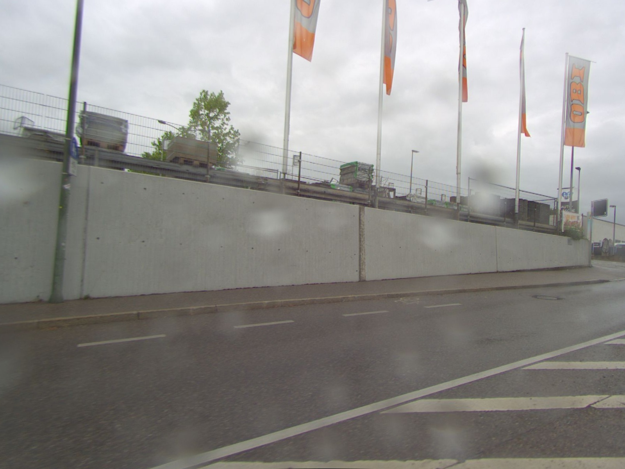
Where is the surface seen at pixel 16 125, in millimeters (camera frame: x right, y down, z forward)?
(-5867, -2070, 7878)

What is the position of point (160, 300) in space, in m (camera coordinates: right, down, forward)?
(-3.19, 1.34, 8.23)

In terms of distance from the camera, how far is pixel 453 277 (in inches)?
449

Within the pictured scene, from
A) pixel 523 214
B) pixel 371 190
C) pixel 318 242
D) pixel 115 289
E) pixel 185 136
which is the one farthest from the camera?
pixel 523 214

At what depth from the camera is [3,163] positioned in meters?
7.03

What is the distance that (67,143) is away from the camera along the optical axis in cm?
717

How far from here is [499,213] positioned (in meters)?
16.2

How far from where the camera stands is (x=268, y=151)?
1011cm

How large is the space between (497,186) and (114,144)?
566 inches

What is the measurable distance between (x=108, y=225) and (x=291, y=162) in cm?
477

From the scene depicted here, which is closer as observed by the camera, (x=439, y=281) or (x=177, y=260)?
(x=177, y=260)

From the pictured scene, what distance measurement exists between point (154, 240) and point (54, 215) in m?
1.80

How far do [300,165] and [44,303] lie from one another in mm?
6412

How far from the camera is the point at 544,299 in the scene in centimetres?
846

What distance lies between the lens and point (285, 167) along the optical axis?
10175mm

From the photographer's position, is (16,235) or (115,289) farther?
(115,289)

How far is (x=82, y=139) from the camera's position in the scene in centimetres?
837

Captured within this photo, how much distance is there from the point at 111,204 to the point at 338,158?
239 inches

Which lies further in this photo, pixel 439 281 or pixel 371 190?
pixel 371 190

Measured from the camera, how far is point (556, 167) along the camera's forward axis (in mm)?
18529

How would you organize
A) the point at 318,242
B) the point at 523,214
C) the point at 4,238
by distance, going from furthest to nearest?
the point at 523,214 > the point at 318,242 > the point at 4,238

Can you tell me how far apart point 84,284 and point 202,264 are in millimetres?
2264

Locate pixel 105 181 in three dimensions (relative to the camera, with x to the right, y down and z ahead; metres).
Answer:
(-4.14, -1.01, 7.88)
